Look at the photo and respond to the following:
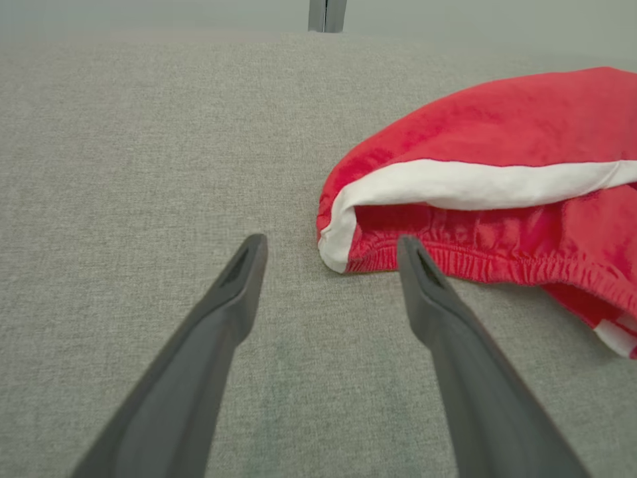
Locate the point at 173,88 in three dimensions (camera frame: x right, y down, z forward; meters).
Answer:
(-0.120, -0.124, 0.262)

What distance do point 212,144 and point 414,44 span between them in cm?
28.7

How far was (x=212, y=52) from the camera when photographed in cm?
30.5

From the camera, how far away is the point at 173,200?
196 millimetres

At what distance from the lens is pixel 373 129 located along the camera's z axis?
0.820 feet

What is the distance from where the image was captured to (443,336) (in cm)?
7.4

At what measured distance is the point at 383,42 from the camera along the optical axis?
359 mm

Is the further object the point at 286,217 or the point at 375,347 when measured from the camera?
the point at 286,217

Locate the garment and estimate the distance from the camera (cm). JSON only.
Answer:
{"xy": [528, 132], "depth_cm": 18.4}

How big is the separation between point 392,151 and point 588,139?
120 mm

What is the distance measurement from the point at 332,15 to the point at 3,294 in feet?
2.32

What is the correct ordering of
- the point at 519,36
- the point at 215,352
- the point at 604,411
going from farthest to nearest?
the point at 519,36 > the point at 604,411 > the point at 215,352

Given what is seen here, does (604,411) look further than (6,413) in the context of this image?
Yes

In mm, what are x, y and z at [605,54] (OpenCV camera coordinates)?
(747, -479, 783)

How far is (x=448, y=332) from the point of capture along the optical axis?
0.07 m

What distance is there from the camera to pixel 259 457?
0.14m

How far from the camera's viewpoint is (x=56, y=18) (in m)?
0.56

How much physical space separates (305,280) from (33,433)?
5.35 inches
